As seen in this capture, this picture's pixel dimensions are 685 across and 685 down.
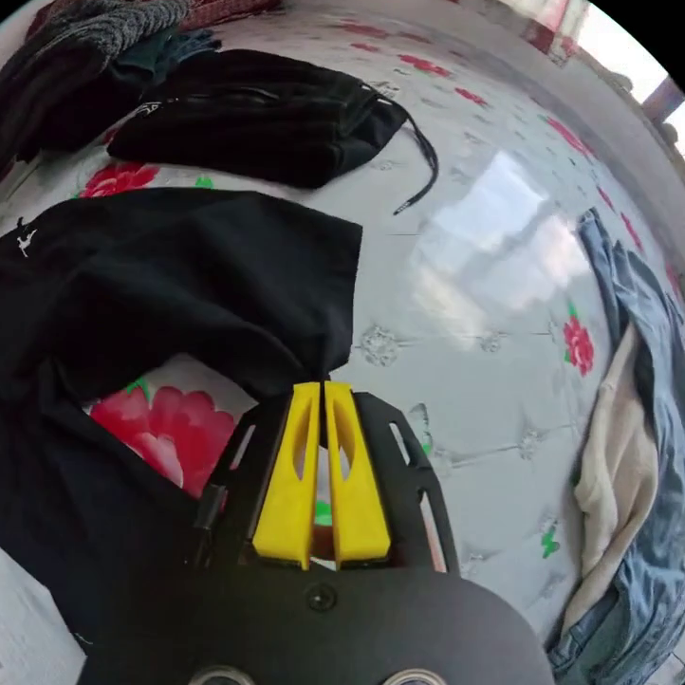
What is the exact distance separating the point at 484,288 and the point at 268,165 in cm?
31.8

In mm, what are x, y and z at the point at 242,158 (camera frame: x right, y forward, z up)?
(-124, 304, 254)

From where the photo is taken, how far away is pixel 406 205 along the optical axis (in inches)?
13.39

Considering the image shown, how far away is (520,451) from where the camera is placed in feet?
0.90

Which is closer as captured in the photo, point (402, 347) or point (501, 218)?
point (402, 347)

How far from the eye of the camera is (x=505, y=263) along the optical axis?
34.7 cm

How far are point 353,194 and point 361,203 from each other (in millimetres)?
17

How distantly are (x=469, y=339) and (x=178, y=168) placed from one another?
464 millimetres

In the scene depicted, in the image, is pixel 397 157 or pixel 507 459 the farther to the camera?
pixel 397 157

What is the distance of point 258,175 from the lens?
0.32m

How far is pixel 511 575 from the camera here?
228 millimetres

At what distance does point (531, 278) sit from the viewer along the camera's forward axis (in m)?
0.35

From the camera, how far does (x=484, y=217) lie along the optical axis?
367 mm

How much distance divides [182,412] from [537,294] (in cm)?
48.8

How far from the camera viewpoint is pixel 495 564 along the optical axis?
0.23 meters

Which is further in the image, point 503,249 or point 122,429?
point 503,249

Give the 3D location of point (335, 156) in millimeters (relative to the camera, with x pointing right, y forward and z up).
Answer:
(-2, 281, 222)

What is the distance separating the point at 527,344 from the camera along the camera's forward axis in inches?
12.46

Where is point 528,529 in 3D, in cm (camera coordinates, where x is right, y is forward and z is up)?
(26.1, 24.9, -23.0)

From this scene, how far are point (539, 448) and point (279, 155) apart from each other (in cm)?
49.9

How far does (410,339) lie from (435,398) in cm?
6.8
